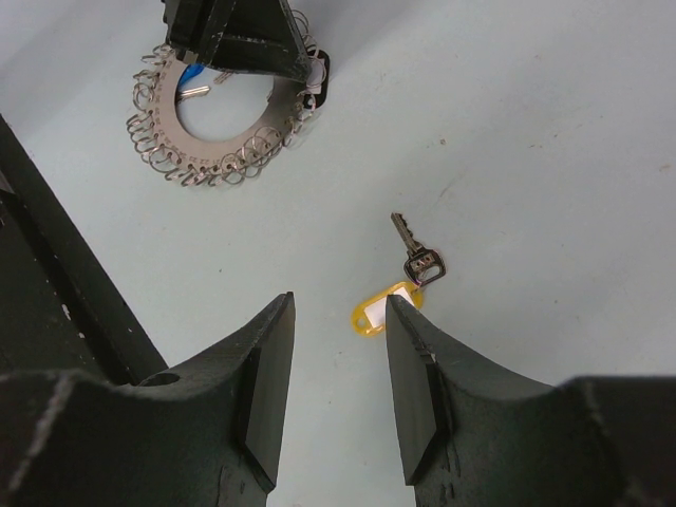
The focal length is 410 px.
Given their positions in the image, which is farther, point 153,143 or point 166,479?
point 153,143

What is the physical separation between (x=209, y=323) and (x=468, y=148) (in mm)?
216

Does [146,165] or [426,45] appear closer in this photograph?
[426,45]

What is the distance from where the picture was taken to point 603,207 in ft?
0.828

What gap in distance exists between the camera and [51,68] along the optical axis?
38.3 cm

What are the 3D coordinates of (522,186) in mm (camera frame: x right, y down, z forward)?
(116, -45, 266)

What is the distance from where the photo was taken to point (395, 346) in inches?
4.80

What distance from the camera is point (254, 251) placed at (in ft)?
0.971

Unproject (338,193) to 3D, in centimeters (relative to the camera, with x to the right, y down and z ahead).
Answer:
(-0.3, -4.4, 29.2)

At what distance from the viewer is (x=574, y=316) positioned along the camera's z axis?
0.795 ft

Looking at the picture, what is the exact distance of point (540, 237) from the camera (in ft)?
0.842

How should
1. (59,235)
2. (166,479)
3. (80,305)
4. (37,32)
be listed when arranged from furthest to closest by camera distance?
(37,32)
(59,235)
(80,305)
(166,479)

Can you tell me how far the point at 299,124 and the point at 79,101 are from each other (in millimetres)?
214

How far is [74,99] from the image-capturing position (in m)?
0.368

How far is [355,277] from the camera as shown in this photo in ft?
0.906

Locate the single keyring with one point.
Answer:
(227,155)

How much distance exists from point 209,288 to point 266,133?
123mm

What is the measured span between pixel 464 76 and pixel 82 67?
1.111 feet
